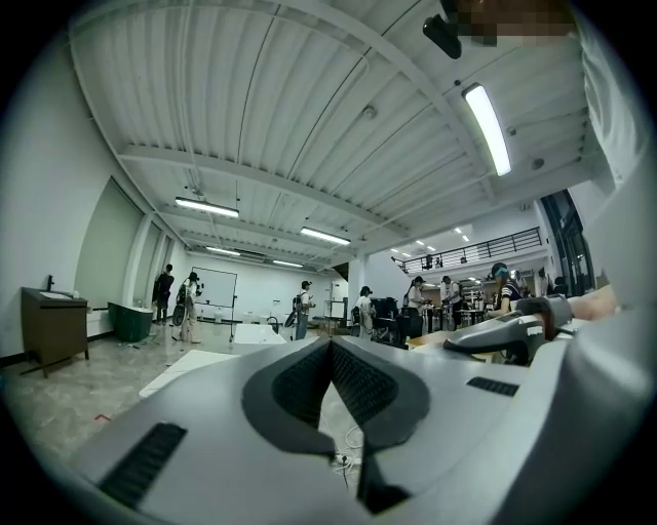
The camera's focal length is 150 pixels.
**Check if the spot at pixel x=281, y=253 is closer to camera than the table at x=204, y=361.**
No

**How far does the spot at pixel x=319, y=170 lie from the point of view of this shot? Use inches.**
79.5

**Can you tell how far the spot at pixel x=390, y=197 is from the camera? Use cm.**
248.2

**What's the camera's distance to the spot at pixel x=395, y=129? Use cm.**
131.6

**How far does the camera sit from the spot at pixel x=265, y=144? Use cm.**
156.8

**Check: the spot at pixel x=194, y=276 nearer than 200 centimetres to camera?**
No

